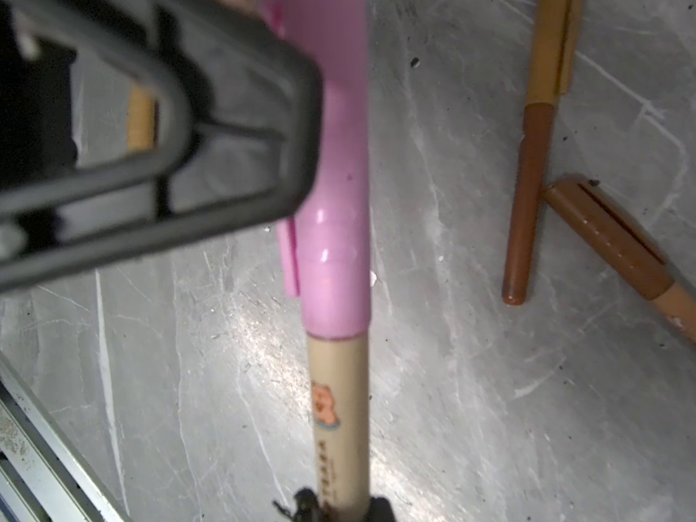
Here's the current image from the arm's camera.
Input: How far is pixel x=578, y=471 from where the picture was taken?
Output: 180 millimeters
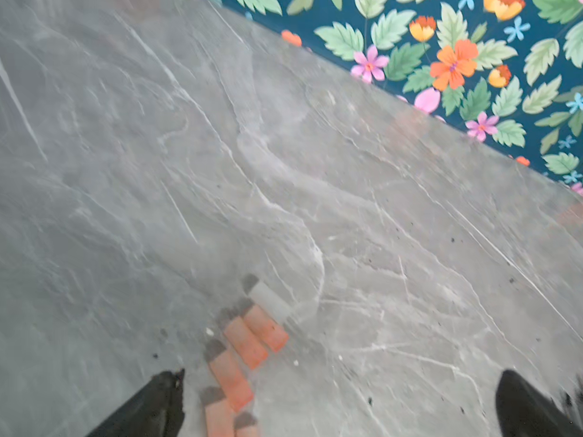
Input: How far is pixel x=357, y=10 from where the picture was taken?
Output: 457 millimeters
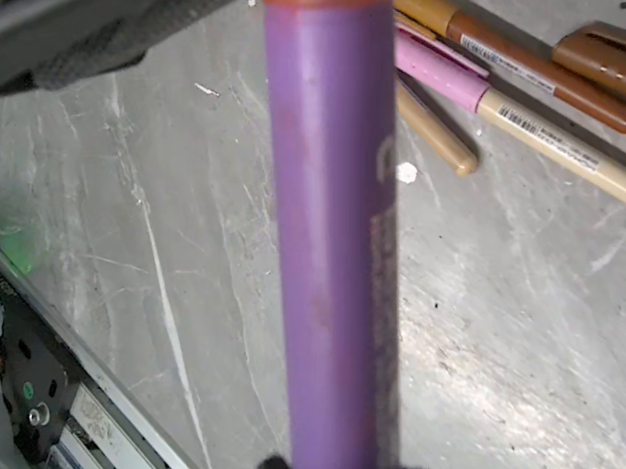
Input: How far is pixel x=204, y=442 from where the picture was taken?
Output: 354 millimeters
